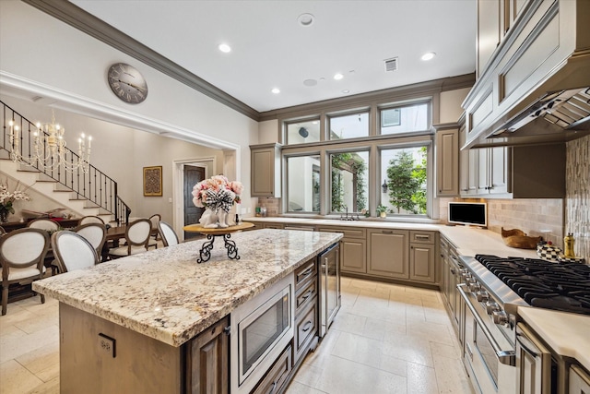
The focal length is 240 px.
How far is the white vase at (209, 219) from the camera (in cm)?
172.5
